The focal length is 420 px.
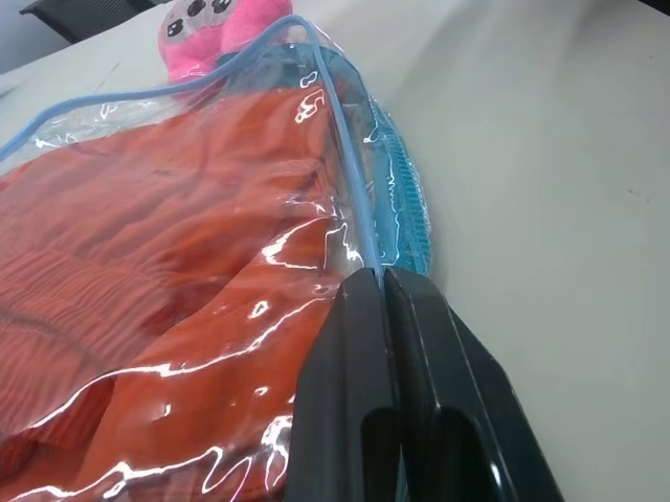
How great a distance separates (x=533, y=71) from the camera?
0.204m

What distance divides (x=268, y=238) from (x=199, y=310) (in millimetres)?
29

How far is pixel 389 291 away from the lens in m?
0.083

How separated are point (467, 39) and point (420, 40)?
0.029m

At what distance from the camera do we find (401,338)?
0.071 metres

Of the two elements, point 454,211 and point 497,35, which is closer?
point 454,211

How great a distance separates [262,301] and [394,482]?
0.061m

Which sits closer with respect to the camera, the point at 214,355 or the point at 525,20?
the point at 214,355

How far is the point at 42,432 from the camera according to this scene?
0.113m

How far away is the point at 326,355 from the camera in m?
0.065

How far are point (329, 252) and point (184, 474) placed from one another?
0.066 meters

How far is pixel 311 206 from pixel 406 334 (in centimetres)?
7.2

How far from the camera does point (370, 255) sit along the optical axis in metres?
0.109

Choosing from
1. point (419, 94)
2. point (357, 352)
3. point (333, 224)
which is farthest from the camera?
point (419, 94)

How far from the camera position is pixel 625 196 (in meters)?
0.138

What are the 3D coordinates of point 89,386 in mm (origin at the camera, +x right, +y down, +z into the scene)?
(-69, 37, 114)

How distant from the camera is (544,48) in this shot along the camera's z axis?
0.214m

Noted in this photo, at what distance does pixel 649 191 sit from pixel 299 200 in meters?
0.116

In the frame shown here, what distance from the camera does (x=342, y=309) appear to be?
72 mm

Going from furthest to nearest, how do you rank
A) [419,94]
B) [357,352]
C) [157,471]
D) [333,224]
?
[419,94], [333,224], [157,471], [357,352]

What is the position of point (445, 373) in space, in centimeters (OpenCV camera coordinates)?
(1.6, 1.8, 6.1)

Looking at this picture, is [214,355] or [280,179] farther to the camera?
[280,179]

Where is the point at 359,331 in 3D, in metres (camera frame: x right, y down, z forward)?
(0.004, 0.012, 0.067)
